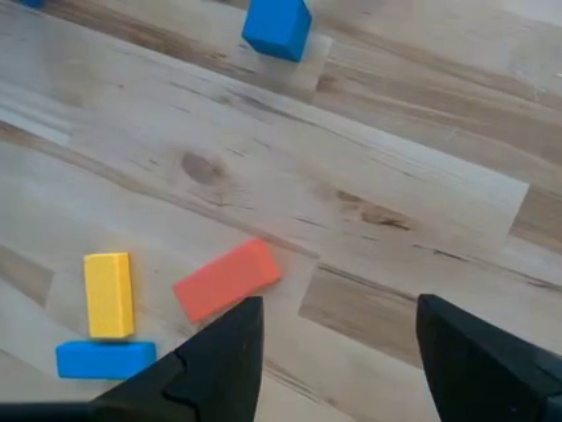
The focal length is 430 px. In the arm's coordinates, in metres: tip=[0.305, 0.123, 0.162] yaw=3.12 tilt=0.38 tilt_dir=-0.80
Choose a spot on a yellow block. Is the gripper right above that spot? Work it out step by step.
Yellow block: pixel (106, 266)
Where the gripper would land: (396, 243)
Offset right in the picture ≈ -0.199 m
Offset up in the picture ≈ -0.019 m
Picture right, in the arm's axes = (cos(yaw), sin(yaw)) = (cos(3.12), sin(3.12)) = (-1.000, 0.022)
Picture up, in the arm's axes = (-sin(yaw), cos(yaw)) = (-0.022, -1.000)
Move = offset right × picture right + offset up × picture up = -0.199 × (-1.000, 0.022) + (-0.019) × (-0.022, -1.000) = (0.199, 0.015) m
Goal = tip + move = (0.305, 0.123) + (0.199, 0.015) = (0.504, 0.138) m
Length of the move = √(0.199² + 0.015²) = 0.200 m
Lined up (within 0.02 m)? 0.200 ≥ 0.02, so no
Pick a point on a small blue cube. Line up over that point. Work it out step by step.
Small blue cube: pixel (89, 359)
Where the gripper would land: (396, 243)
Offset right in the picture ≈ -0.215 m
Offset up in the picture ≈ -0.088 m
Picture right, in the arm's axes = (cos(yaw), sin(yaw)) = (cos(3.12), sin(3.12)) = (-1.000, 0.022)
Picture up, in the arm's axes = (-sin(yaw), cos(yaw)) = (-0.022, -1.000)
Move = offset right × picture right + offset up × picture up = -0.215 × (-1.000, 0.022) + (-0.088) × (-0.022, -1.000) = (0.217, 0.083) m
Goal = tip + move = (0.305, 0.123) + (0.217, 0.083) = (0.522, 0.206) m
Length of the move = √(0.217² + 0.083²) = 0.232 m
Lined up before moving (within 0.02 m)? 0.232 ≥ 0.02, so no
